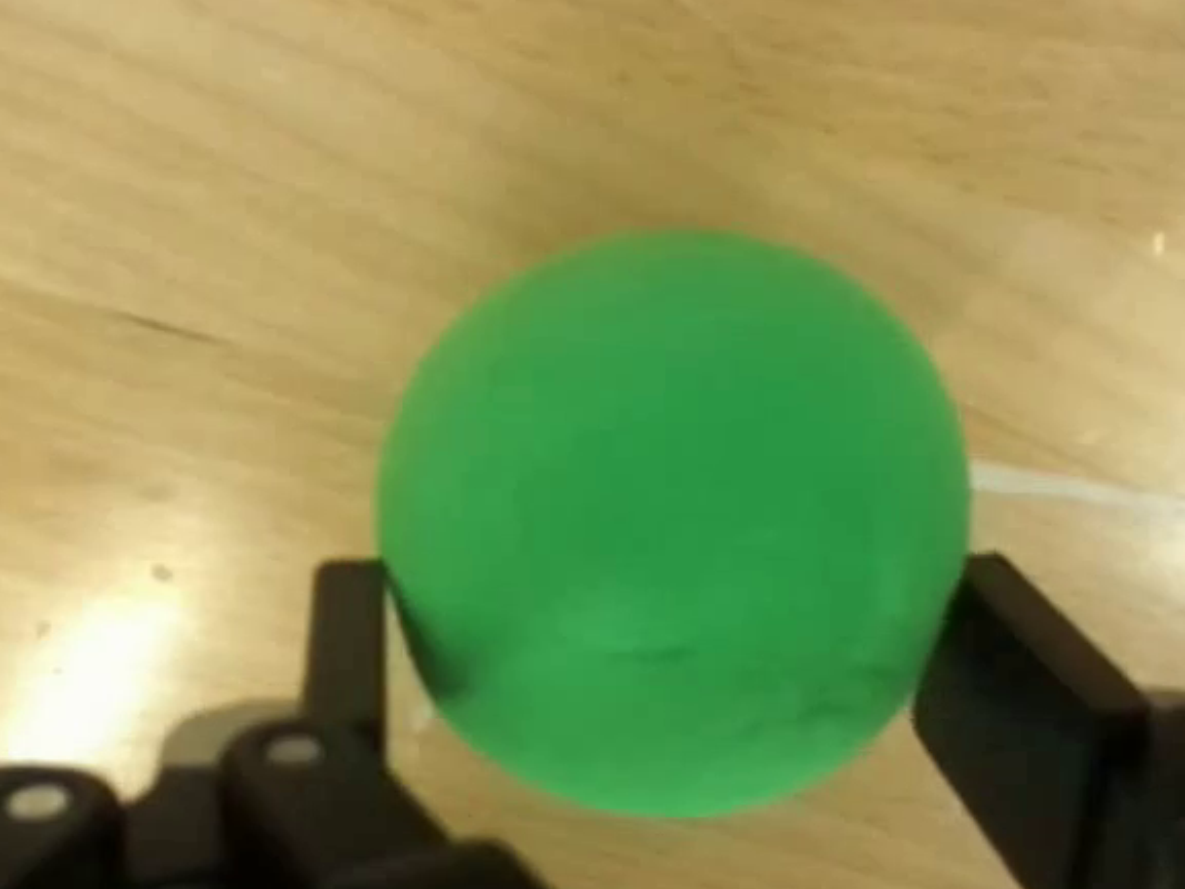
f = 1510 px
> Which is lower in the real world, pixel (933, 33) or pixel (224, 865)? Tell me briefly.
It's pixel (933, 33).
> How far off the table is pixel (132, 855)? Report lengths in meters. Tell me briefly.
It's 0.087 m up.
